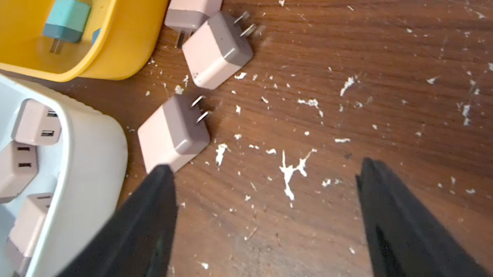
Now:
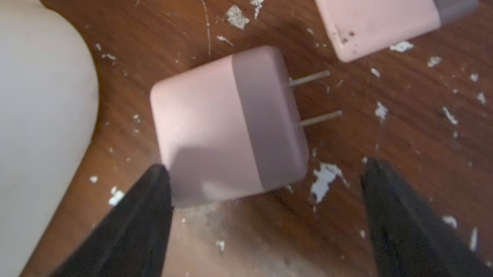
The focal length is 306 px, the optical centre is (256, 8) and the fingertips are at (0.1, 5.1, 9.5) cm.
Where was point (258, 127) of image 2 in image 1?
[173, 132]
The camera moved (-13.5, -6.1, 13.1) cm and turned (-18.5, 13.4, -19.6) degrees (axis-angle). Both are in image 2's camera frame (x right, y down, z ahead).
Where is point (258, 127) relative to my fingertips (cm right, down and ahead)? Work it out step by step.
Match in image 1: (173, 132)
Lens distortion: small
Corrected for the turn = (173, 132) rotated by (18.5, -13.4, 19.6) degrees = (75, -13)
Shift in x = 75 - 258 = -183 px
Pixels from centre = 75 - 256 = -181 px
Depth = (focal length * move right - pixels from centre * move ahead) / shift = (306 * (-13.5) - (-181) * 13.1) / (-183) = (-4131 - (-2371.1)) / (-183) = -1759.9 / (-183) = 9.6 cm
Right of the camera: about 0.1 cm
Down from the camera: about 3.5 cm
From the fingertips = (right, down, depth) - fingertips = (0.1, 3.5, 9.6) - (0.1, 5.1, 9.5) = (0.0, -1.6, 0.1) cm
Is that point where the fingertips would close? maybe
